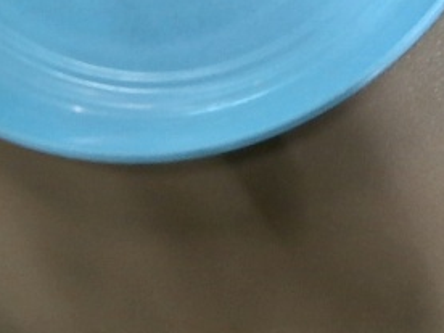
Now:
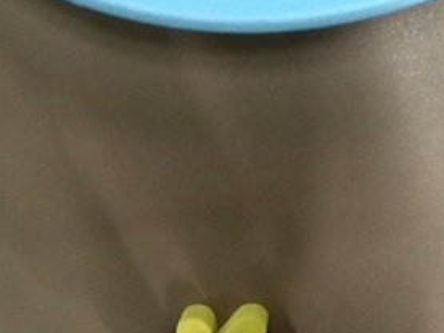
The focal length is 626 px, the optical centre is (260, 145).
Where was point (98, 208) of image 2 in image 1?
[105, 293]
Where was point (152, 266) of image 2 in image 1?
[152, 331]
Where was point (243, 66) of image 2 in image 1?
[195, 174]
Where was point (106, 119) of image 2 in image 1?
[101, 227]
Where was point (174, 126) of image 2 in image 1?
[152, 225]
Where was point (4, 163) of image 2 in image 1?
[30, 269]
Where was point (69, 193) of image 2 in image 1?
[82, 285]
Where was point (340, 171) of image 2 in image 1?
[281, 242]
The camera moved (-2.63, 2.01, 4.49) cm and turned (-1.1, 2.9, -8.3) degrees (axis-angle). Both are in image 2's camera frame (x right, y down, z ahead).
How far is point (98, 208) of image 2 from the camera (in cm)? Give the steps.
Same point in image 1: (105, 293)
Lens distortion: small
Corrected for the turn = (105, 293) rotated by (1.1, -2.9, 8.3) degrees = (52, 256)
Disparity in y = 256 − 208 = 48 px
Pixels from centre = 256 − 145 = 111 px
Depth = (focal length × move down − pixels from centre × move ahead) / disparity = (626 × 2.01 − 111 × 4.49) / 48 = (1258.26 − 498.39) / 48 = 759.87 / 48 = 15.8 cm
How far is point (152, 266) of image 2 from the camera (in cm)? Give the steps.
Same point in image 1: (152, 331)
Lens distortion: small
Corrected for the turn = (152, 331) rotated by (1.1, -2.9, 8.3) degrees = (95, 300)
Disparity in x = 95 − 152 = -57 px
Pixels from centre = 95 − 260 = -165 px
Depth = (focal length × move right − pixels from centre × move ahead) / disparity = (626 × (-2.63) − (-165) × 4.49) / (-57) = (-1646.38 − (-740.85)) / (-57) = -905.53 / (-57) = 15.9 cm
